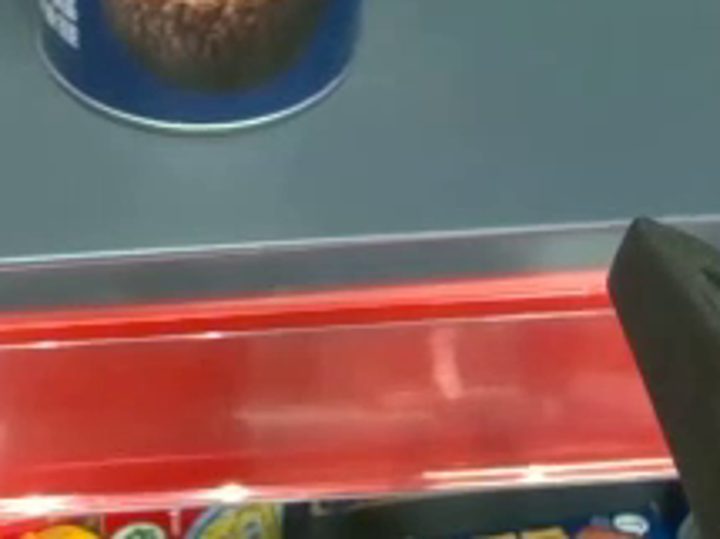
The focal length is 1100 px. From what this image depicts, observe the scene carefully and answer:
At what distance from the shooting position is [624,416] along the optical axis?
21.1cm

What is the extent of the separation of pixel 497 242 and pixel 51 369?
8.2cm

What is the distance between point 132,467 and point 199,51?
75mm

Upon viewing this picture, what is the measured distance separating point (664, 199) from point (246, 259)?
78 mm

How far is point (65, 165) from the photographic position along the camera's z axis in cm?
20.3

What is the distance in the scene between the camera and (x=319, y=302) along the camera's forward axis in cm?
19.4

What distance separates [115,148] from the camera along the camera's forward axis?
0.207m

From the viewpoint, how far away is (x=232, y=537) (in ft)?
1.704

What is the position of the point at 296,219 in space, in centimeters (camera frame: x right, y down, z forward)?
(-1.2, -0.9, 20.2)

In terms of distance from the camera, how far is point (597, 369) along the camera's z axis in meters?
0.207

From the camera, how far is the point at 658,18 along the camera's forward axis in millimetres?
251

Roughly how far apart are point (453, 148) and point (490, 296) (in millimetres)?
32

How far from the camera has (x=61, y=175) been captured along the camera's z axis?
20.1 cm

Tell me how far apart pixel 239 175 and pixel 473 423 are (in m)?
0.062

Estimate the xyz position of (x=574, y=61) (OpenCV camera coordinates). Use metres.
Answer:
(0.041, -0.042, 0.238)

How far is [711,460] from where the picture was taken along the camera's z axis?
0.376 ft

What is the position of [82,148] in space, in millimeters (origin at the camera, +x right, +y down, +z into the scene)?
(-53, -23, 206)
